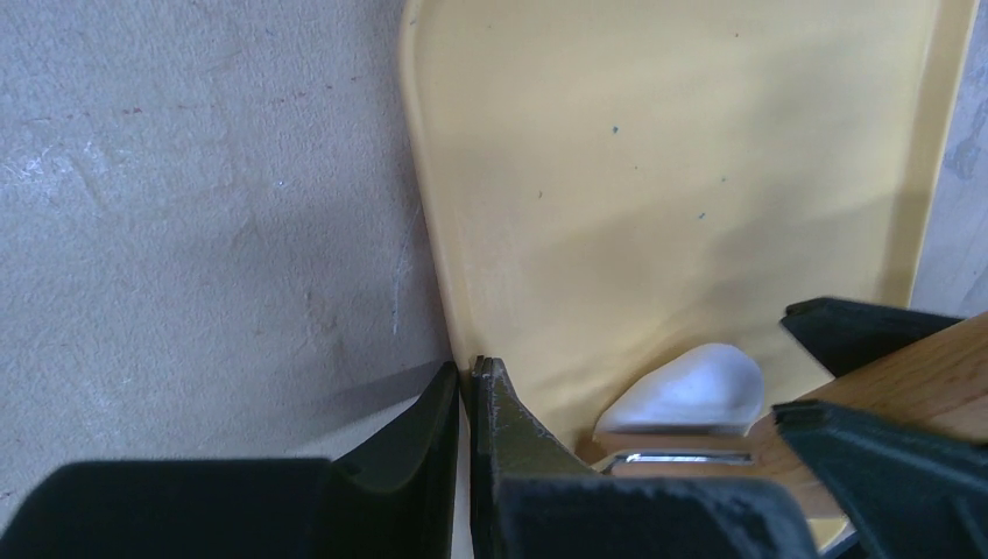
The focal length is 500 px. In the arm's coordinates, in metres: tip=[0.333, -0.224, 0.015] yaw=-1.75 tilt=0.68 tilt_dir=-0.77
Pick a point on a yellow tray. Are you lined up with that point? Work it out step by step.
Yellow tray: pixel (680, 148)
Spot straight below the gripper: (469, 359)
Offset right in the image ≈ 0.072 m
Offset up in the image ≈ 0.063 m
Image right, in the arm's axes = (cos(yaw), sin(yaw)) = (cos(-1.75), sin(-1.75)) = (-0.178, -0.984)
Image up, in the arm's axes = (-sin(yaw), cos(yaw)) = (0.984, -0.178)
Move = offset right * image right + offset up * image up = 0.072 * (-0.178, -0.984) + 0.063 * (0.984, -0.178) = (0.049, -0.082) m
Goal = tip + move = (0.333, -0.224) + (0.049, -0.082) = (0.382, -0.306) m
Length of the move = sqrt(0.049^2 + (-0.082)^2) = 0.096 m
Lined up (within 0.02 m)? 0.096 >= 0.02, so no
